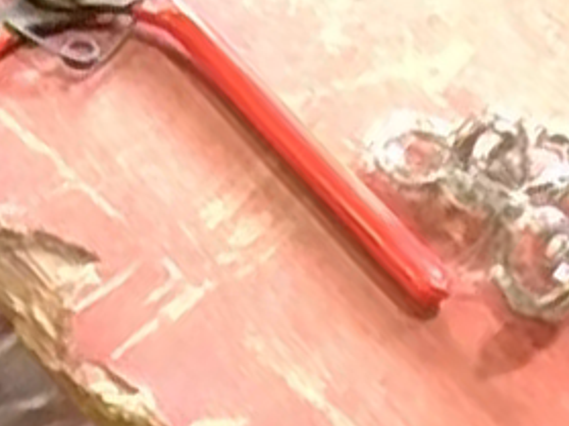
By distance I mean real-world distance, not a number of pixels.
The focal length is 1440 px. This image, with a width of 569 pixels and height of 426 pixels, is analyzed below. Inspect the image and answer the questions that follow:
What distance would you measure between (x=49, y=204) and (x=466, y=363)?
0.325 feet

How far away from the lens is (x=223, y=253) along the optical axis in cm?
31.5

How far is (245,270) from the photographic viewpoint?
31.3 centimetres

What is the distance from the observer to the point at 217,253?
315 mm

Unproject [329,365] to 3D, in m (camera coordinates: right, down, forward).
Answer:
(0.009, 0.031, 0.295)

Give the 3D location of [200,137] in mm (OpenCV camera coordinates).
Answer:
(-20, -18, 338)

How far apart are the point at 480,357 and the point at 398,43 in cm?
9.5

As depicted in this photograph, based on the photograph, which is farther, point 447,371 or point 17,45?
point 17,45

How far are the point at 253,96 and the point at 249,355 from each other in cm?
7.4

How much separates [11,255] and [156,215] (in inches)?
1.31

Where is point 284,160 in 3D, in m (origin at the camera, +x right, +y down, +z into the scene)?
(0.000, -0.012, 0.333)

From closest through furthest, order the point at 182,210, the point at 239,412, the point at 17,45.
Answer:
the point at 239,412 → the point at 182,210 → the point at 17,45

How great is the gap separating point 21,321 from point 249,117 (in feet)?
0.244

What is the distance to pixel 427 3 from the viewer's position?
0.370 meters

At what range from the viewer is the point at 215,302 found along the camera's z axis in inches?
12.08

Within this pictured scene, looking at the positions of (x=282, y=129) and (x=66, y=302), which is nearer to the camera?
(x=66, y=302)

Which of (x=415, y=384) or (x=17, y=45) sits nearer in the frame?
(x=415, y=384)

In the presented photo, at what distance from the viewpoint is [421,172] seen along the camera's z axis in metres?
0.317

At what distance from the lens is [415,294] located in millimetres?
300

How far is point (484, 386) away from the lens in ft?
0.963

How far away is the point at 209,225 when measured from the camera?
31.9 cm

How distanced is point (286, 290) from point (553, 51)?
0.100 m

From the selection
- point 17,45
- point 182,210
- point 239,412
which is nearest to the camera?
point 239,412
